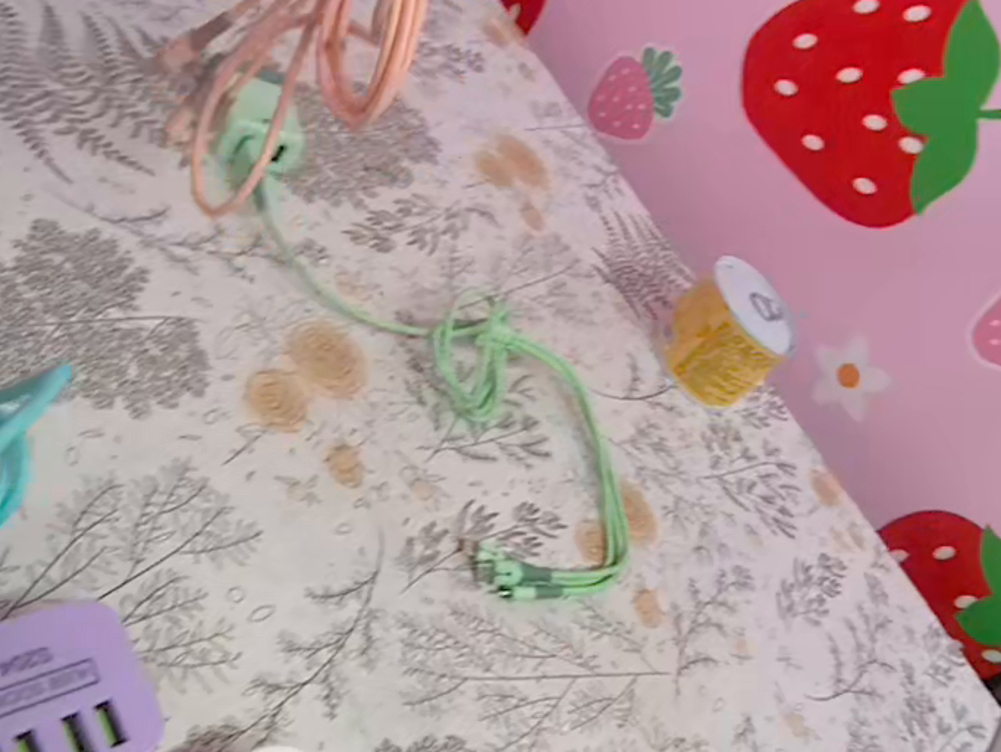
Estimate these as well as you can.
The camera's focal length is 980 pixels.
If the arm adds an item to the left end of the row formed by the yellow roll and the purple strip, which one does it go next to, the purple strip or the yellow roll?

the purple strip

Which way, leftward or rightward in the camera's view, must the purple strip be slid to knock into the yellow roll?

rightward

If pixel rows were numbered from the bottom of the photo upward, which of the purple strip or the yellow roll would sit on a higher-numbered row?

the yellow roll

